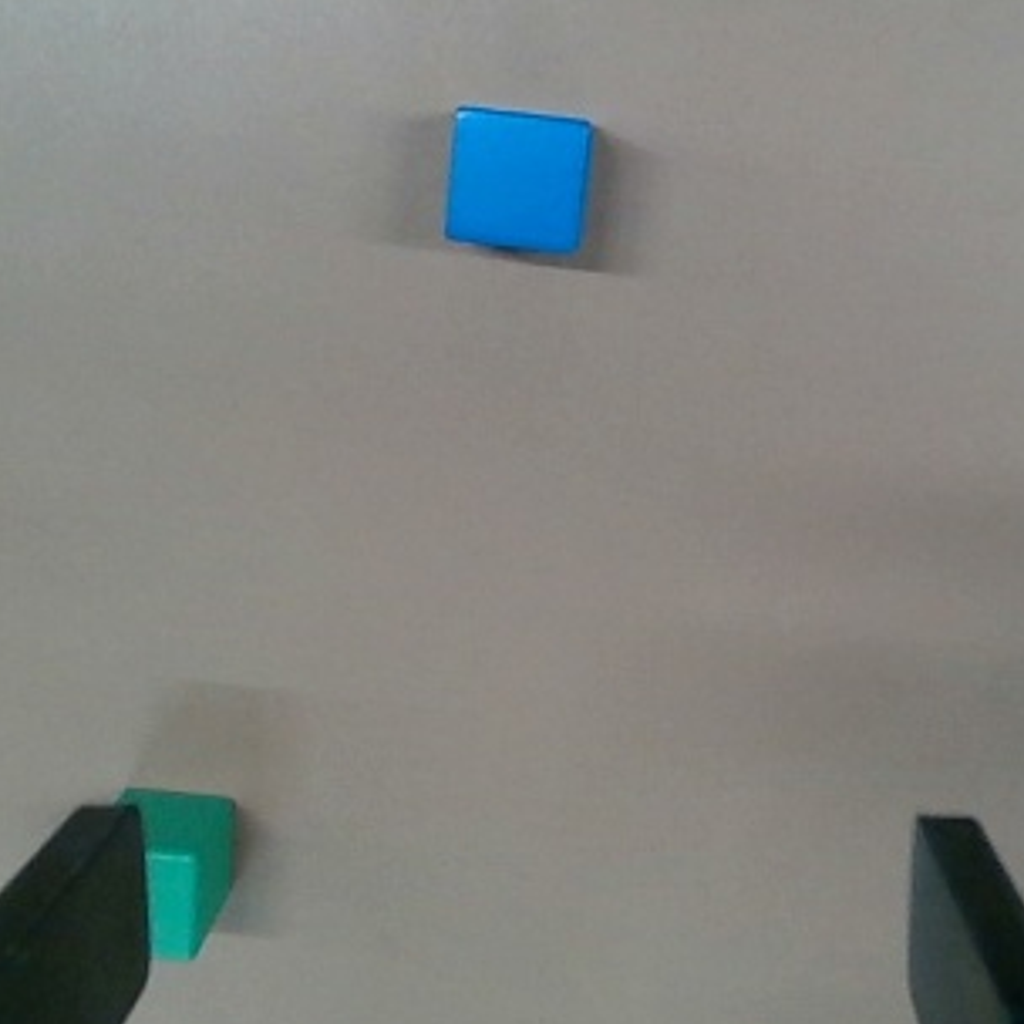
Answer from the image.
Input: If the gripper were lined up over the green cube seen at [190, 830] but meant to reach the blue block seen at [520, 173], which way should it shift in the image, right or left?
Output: right
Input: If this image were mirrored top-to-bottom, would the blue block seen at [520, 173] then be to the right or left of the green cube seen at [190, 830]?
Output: right
